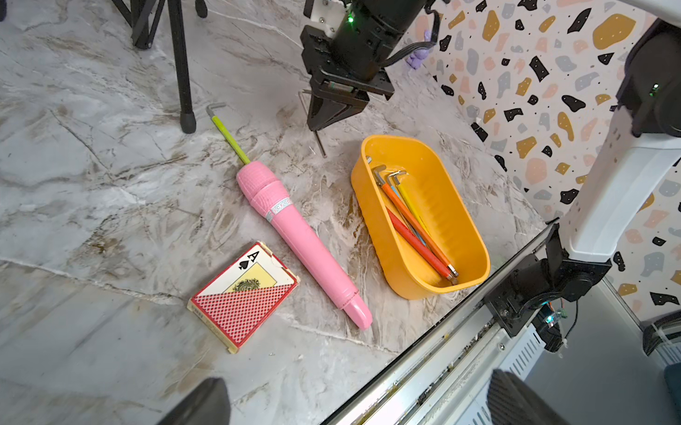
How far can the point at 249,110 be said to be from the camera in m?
0.473

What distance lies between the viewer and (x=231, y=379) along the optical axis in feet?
0.986

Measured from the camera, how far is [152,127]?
391 millimetres

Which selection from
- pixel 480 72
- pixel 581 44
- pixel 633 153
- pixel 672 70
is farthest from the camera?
pixel 480 72

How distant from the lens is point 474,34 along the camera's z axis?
782mm

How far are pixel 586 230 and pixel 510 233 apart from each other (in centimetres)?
22.9

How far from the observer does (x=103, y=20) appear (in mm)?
439

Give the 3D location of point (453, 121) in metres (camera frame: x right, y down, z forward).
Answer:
(0.277, -0.207, 0.738)

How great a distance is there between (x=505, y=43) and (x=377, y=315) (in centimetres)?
71.0

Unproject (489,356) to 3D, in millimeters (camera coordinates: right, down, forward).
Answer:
(216, 196, 440)

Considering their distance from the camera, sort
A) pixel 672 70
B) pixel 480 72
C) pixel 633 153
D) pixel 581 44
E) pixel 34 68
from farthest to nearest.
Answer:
pixel 480 72 > pixel 581 44 > pixel 34 68 > pixel 633 153 > pixel 672 70

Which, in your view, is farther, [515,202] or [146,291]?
[515,202]

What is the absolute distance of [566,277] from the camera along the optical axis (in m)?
0.438

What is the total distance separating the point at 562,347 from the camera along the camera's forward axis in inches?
20.39

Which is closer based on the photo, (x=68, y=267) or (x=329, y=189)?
(x=68, y=267)

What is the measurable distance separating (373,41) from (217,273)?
27.0 cm

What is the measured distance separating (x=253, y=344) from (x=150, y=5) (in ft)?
1.208

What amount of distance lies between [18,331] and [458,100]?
0.924 metres

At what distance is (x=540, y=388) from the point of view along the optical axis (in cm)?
45.3

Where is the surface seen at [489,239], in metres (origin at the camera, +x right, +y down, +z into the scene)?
(0.288, 0.050, 0.581)

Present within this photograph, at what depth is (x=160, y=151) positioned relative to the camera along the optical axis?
0.381 metres

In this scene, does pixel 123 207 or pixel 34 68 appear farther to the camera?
pixel 34 68

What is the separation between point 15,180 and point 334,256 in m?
0.322
